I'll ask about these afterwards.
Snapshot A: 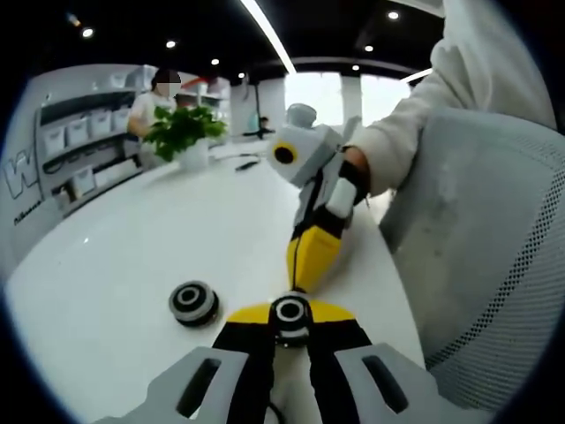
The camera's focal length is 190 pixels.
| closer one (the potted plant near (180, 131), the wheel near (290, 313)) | wheel |
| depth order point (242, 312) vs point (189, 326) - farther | point (189, 326) |
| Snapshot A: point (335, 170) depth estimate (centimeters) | 17 |
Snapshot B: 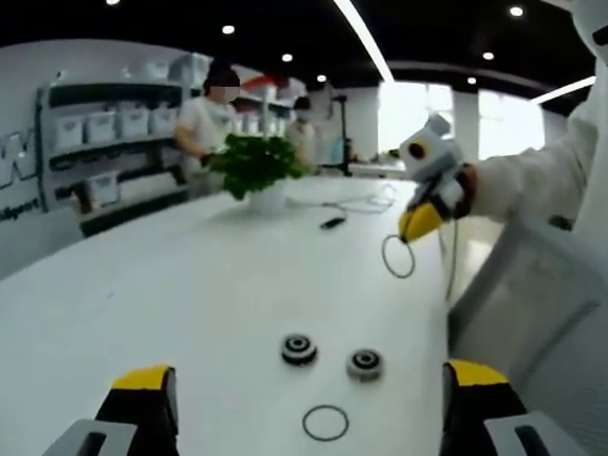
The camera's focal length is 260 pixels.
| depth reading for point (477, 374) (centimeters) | 8 |
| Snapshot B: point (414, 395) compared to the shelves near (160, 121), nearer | point (414, 395) |
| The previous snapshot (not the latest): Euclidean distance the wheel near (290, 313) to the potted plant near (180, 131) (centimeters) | 73 |
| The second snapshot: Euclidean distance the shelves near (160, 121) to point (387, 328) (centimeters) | 248 |
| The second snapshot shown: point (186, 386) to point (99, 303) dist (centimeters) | 31 |
